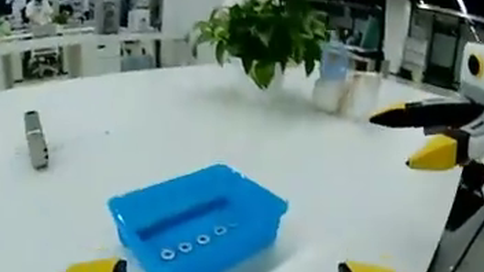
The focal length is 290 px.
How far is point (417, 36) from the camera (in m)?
4.799
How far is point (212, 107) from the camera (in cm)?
76.8
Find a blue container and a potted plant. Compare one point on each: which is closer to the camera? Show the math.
Blue container: at (190, 225), depth ~ 33.1 cm
Potted plant: at (272, 35), depth ~ 71.0 cm
Depths: 33.1 < 71.0
Closer: blue container
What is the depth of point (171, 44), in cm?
320.8
